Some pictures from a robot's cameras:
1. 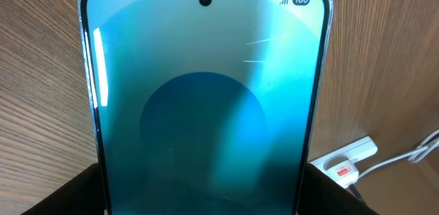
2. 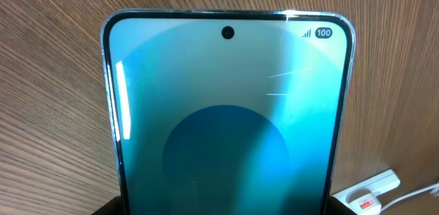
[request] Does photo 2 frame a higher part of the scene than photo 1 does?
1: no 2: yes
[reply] 2
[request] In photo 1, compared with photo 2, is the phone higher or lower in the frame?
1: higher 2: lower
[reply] 1
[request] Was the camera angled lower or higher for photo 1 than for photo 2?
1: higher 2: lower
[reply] 2
